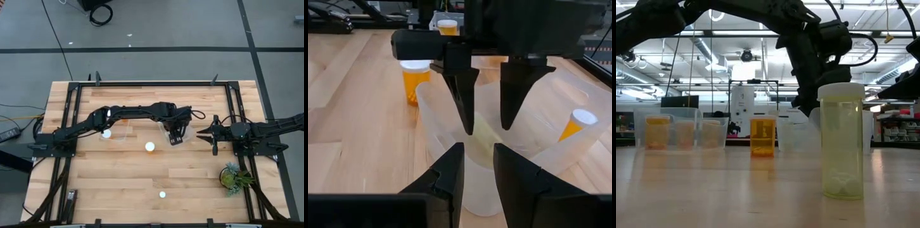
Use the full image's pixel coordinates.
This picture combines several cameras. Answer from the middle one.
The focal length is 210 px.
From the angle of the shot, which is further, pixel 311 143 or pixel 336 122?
pixel 336 122

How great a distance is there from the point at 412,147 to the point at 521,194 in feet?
0.68

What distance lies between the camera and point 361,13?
657mm

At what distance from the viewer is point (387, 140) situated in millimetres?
268

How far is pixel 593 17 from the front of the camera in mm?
145

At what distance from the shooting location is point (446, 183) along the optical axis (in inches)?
2.52

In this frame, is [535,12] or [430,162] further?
[430,162]

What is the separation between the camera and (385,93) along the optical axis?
1.178ft

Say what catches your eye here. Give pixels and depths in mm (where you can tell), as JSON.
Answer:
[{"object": "white cap", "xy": [585, 116], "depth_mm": 223}, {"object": "clear bin", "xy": [602, 104]}, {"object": "pale yellow-green bottle", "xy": [483, 138], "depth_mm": 281}, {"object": "orange bottle", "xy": [414, 79], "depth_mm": 298}]

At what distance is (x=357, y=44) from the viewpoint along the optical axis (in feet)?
1.77

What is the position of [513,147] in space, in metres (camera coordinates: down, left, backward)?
(0.044, -0.072, -0.273)

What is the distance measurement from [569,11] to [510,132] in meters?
0.19

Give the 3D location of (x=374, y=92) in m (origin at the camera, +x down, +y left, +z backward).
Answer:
(-0.038, 0.148, -0.359)

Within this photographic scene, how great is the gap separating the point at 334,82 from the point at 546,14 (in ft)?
1.24

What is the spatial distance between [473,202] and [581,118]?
0.481 ft

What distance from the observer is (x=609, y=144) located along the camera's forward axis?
290 mm

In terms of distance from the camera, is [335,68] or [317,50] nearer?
[335,68]

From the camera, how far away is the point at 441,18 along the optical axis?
1.774ft
